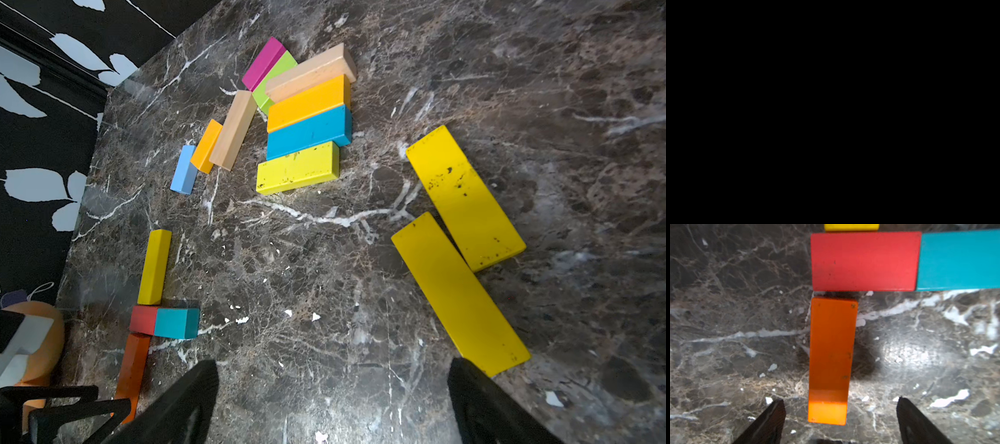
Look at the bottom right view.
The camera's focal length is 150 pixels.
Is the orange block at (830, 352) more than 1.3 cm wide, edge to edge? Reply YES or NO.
YES.

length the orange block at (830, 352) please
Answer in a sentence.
Measured along its longest side, the orange block at (830, 352) is about 8.9 cm.

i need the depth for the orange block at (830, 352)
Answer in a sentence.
The orange block at (830, 352) is at a depth of 9.8 cm.

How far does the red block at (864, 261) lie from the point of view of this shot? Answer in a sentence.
The z-distance from the camera to the red block at (864, 261) is 8.3 cm.

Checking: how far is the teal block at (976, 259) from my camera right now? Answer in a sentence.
By my estimate, the teal block at (976, 259) is 8.0 cm from the camera.

